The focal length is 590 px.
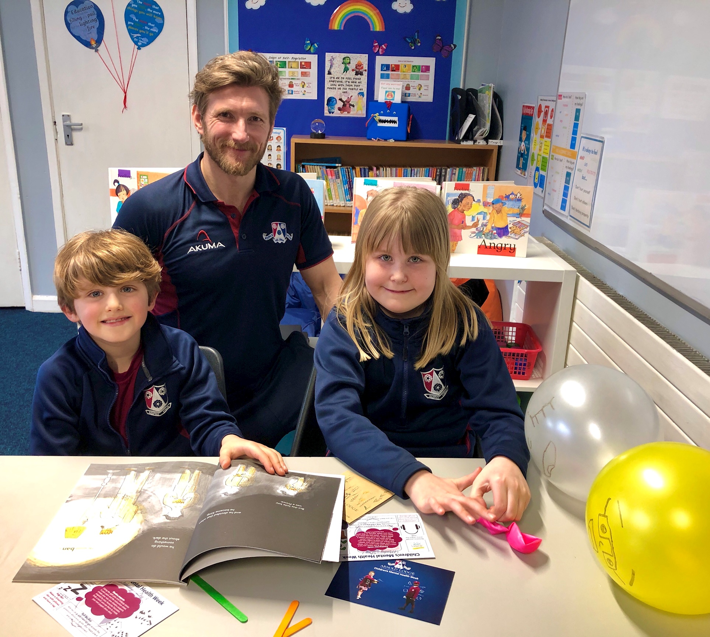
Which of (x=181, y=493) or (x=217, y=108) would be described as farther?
(x=217, y=108)

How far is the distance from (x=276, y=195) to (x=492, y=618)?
1325 mm

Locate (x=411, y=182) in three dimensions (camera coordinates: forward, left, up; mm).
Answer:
(2152, -206, 495)

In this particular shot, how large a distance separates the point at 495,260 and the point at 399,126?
1834 millimetres

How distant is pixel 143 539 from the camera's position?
858 millimetres

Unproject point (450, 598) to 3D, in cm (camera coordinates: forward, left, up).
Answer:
(80, -13, -38)

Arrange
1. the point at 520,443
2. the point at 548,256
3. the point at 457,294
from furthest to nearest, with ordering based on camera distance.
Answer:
the point at 548,256
the point at 457,294
the point at 520,443

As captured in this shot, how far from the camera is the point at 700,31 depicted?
139 centimetres

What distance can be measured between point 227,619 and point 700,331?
47.0 inches

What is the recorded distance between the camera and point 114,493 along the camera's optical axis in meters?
0.96

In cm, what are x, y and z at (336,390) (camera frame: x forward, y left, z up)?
(123, 4, -15)

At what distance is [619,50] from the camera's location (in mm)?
1893

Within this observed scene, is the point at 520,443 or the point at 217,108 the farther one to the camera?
the point at 217,108

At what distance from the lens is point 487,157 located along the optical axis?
3660mm

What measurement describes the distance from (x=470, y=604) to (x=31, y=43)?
13.3 feet

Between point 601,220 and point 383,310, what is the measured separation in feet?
3.46

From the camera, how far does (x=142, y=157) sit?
3.85 metres

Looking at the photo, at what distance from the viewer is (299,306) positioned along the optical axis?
9.77 ft

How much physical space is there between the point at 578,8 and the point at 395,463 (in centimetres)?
210

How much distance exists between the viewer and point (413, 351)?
1.30 m

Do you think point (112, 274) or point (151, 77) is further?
point (151, 77)

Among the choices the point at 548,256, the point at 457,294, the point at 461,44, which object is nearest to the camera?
the point at 457,294

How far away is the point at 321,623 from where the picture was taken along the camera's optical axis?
0.75 metres
